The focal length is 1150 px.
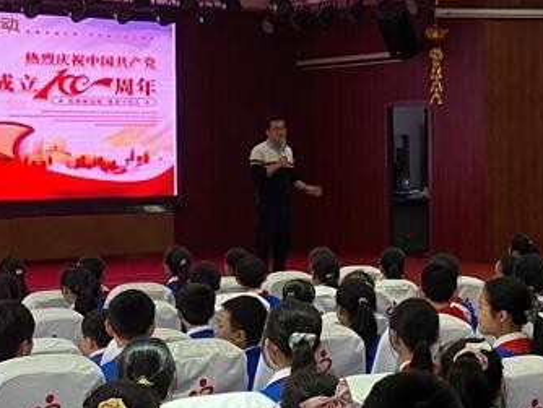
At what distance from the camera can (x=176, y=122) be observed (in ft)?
43.7

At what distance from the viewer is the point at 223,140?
13975mm

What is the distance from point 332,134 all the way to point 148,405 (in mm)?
12024

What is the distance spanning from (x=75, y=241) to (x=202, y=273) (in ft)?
23.5

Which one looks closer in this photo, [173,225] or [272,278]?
[272,278]

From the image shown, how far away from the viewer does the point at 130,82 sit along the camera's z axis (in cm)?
1263

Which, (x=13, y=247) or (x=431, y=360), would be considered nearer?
(x=431, y=360)

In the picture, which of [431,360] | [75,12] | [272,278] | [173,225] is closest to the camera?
[431,360]

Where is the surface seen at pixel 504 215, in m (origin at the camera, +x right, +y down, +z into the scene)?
(2.49, 0.12, 12.25)

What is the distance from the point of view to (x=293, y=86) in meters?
14.6

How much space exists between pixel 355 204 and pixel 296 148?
3.75ft

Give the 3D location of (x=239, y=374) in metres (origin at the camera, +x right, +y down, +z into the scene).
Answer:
(-0.11, 0.57, 3.88)

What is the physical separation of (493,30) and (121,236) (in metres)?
4.70

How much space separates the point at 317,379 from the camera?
2.40 meters

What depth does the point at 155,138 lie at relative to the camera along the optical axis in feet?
42.6

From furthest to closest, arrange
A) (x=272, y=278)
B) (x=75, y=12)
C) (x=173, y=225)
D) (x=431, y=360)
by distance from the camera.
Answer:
1. (x=173, y=225)
2. (x=75, y=12)
3. (x=272, y=278)
4. (x=431, y=360)

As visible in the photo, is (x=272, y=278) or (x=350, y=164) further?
(x=350, y=164)

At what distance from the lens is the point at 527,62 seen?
1235 cm

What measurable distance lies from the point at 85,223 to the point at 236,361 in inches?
356

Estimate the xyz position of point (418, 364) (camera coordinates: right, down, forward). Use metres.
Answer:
(0.43, 0.47, 3.40)

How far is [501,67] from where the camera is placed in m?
12.2

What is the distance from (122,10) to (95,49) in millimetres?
1020

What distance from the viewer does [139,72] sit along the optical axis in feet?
41.7
